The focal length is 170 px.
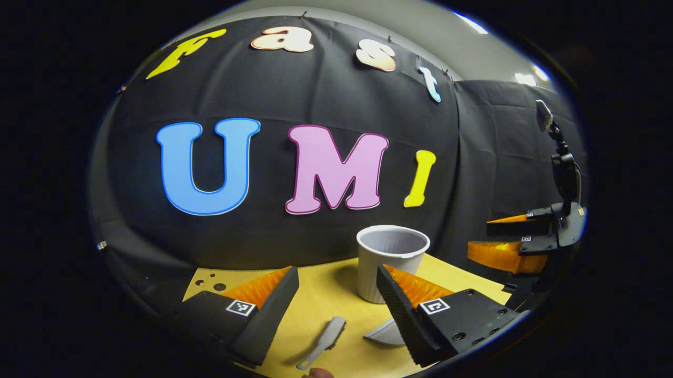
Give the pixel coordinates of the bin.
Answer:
(391, 260)

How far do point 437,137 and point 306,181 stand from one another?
616 millimetres

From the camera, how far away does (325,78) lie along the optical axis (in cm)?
38.8

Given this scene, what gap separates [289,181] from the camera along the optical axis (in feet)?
1.399

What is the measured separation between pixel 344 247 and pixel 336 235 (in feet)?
0.235

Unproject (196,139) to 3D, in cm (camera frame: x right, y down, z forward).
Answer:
(-34.2, -14.5, 28.9)

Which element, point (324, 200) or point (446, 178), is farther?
point (446, 178)

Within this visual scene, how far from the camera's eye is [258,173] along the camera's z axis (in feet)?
1.265

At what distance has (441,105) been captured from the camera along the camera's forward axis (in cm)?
61.0

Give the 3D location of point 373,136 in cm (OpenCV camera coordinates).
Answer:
(11.7, -19.8, 49.1)

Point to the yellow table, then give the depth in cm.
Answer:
(316, 294), 42.8 cm

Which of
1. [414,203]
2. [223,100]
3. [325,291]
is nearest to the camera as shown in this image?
[223,100]

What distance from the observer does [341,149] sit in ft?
1.510

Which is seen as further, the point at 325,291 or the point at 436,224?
the point at 436,224

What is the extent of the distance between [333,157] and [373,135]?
0.158 meters

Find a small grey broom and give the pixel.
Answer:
(322, 343)

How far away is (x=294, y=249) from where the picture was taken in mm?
495

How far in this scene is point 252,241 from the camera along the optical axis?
42.8 cm

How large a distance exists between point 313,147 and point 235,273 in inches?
21.94

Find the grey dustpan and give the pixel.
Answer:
(384, 333)

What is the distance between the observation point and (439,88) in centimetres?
59.5
